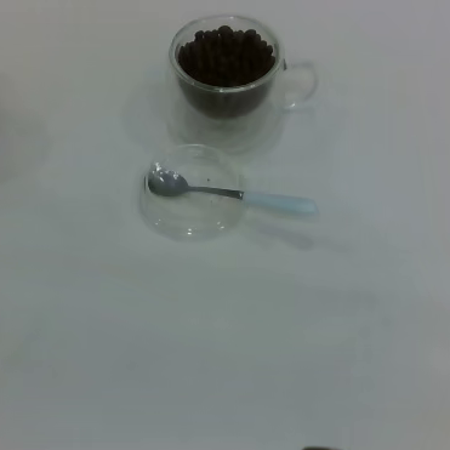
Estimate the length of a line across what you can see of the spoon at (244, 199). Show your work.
True size ≈ 13.6 cm
Edge pixels: (147, 177), (313, 215)
Size in the image = √((313 - 147)² + (215 - 177)²) = 170 px
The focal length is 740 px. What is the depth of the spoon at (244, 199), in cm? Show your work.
Distance from the camera = focal length × true size / size in the image = 740 × 13.6 / 170 = 59.2 cm
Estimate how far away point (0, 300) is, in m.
0.54
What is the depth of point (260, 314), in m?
0.53
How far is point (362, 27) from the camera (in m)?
0.68
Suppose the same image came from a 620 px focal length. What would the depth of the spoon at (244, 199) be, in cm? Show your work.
Distance from the camera = focal length × true size / size in the image = 620 × 13.6 / 170 = 49.6 cm
